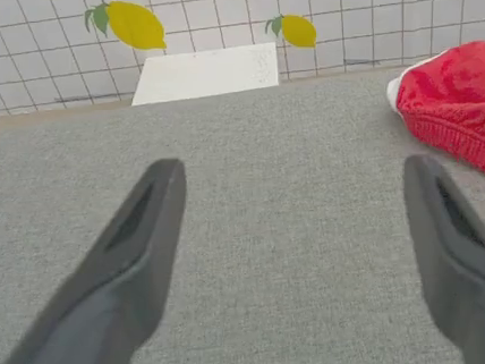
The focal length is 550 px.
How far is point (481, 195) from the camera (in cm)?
27.4
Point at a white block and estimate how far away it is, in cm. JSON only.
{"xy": [211, 73], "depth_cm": 84.7}
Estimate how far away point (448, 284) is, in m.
0.09
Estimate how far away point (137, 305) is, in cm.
7.9
